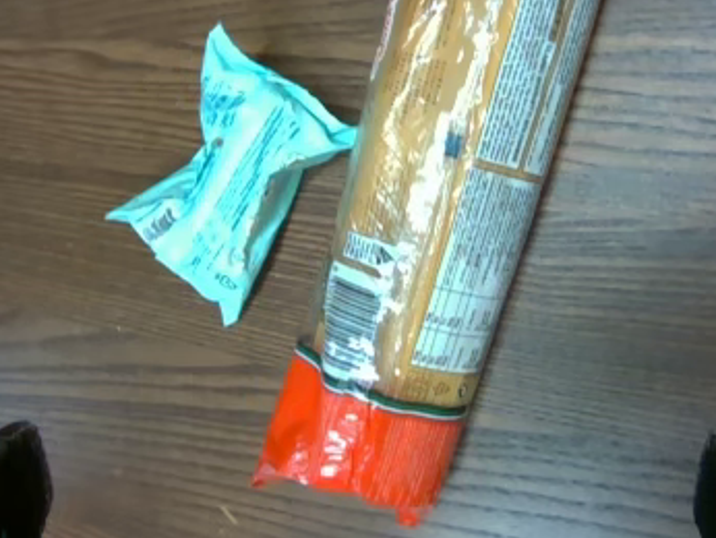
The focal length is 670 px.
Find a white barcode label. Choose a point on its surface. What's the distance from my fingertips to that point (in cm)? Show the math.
Where the fingertips would meet: pixel (367, 462), depth ≈ 9.5 cm
White barcode label: pixel (359, 294), depth ≈ 26.4 cm
Forward = object depth - fingertip depth = 26.4 - 9.5 = 16.9 cm
Right of the fingertips ≈ -0.4 cm
Down from the fingertips ≈ -0.4 cm
Distance = √(forward² + right² + down²) = √(16.9² + (-0.4)² + (-0.4)²) = 16.9 cm
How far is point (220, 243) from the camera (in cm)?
31.6
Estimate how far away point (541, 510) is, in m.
0.286
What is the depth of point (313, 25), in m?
0.324
